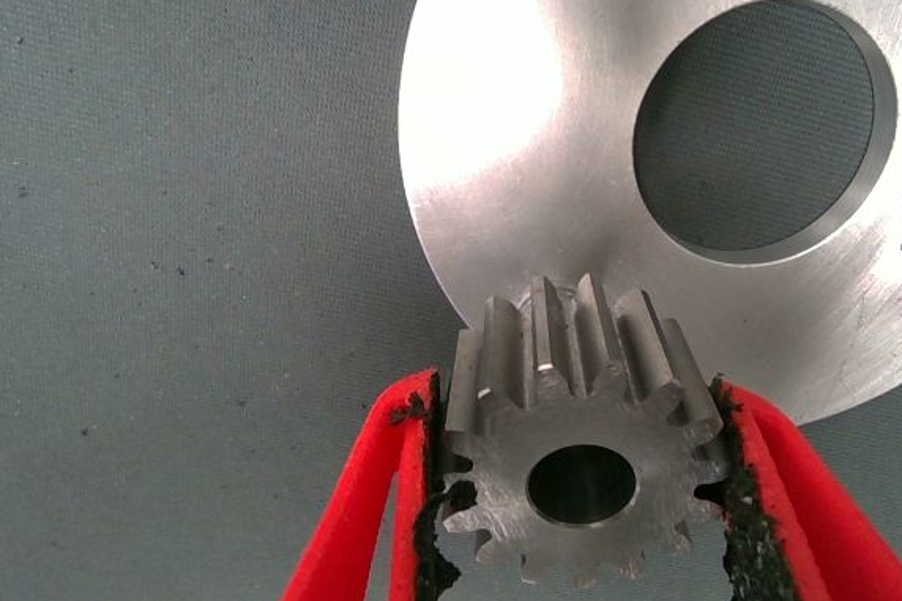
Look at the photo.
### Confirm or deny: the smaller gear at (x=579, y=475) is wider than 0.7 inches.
yes

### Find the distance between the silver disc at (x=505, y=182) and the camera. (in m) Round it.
0.12

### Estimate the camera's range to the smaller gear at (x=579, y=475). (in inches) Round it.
3

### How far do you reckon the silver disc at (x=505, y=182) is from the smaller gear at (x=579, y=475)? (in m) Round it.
0.06

